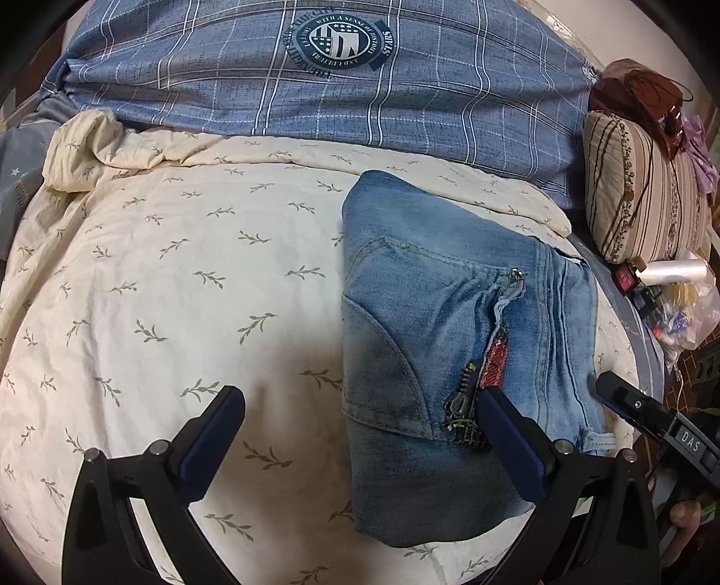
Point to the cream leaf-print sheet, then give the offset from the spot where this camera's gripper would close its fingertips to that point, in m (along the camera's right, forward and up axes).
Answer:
(179, 269), offset (-0.130, 0.038, 0.064)

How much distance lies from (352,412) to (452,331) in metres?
0.061

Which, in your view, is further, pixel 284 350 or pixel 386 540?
pixel 284 350

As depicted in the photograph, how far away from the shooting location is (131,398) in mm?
114

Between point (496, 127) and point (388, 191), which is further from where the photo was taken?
point (496, 127)

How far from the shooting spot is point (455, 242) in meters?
0.171

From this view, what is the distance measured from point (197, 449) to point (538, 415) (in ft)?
0.519

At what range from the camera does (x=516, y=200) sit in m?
0.345

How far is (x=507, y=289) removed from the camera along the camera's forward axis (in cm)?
14.8

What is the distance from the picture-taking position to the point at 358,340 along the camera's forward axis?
0.134 meters

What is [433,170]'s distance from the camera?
1.091 ft

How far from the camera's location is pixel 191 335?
0.147 metres

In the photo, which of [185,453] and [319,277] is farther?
[319,277]

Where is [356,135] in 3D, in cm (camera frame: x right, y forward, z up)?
(-0.3, 32.4, 23.8)

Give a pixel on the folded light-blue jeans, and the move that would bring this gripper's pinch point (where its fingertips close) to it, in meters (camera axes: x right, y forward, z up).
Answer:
(450, 293), offset (0.049, 0.010, 0.043)

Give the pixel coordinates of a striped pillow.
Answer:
(643, 189)

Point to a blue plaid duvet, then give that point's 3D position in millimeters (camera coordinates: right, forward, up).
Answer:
[360,90], at (2, 293, 301)

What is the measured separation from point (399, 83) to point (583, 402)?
0.432 m

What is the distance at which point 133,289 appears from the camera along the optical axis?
0.149 metres

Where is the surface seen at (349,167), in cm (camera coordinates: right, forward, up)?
(-1.0, 28.5, 16.2)

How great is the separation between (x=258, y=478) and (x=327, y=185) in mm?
260
